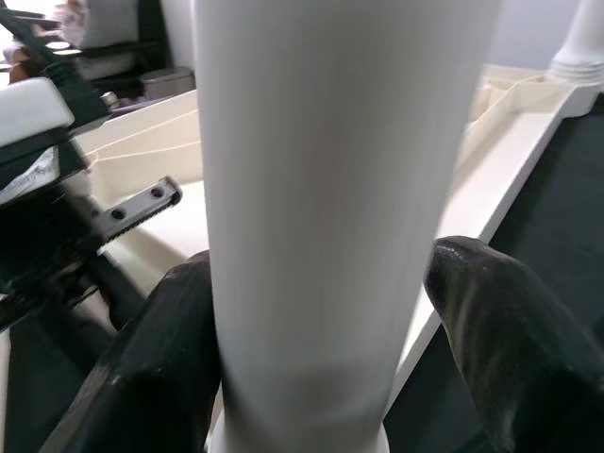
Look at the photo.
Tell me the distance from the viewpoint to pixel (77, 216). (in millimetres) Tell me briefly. From where the picture was taken, pixel (77, 216) is about 130 millimetres away.
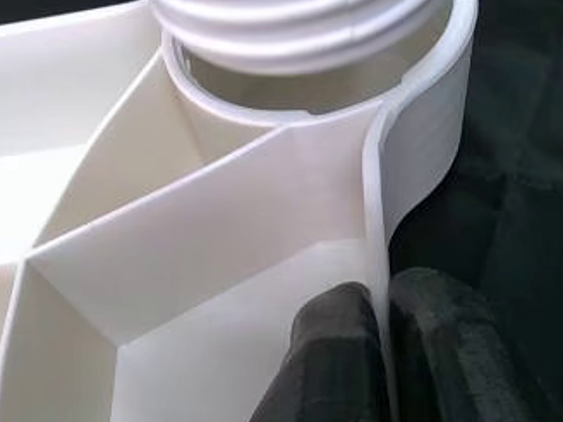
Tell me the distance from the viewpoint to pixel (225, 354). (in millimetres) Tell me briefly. From where the picture was taken, pixel (225, 354) is about 131 millimetres away.
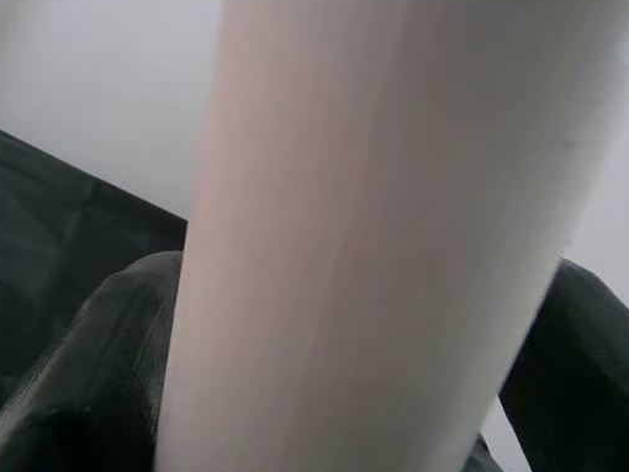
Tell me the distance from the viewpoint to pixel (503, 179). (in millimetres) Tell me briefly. From where the picture was taken, pixel (503, 179) is about 52 millimetres away.
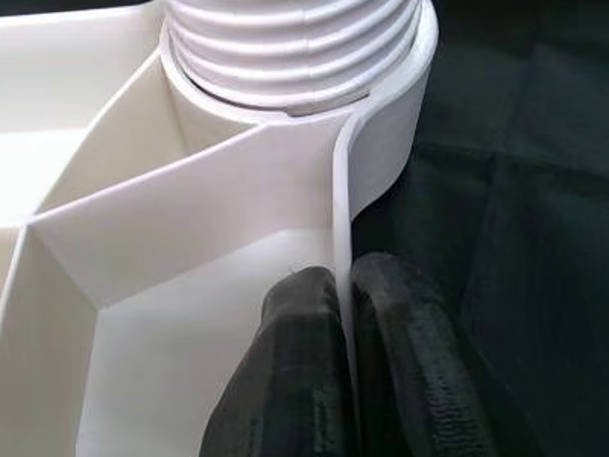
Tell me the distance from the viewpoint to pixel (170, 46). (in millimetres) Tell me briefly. From where the picture was taken, pixel (170, 46) is about 135 millimetres away.
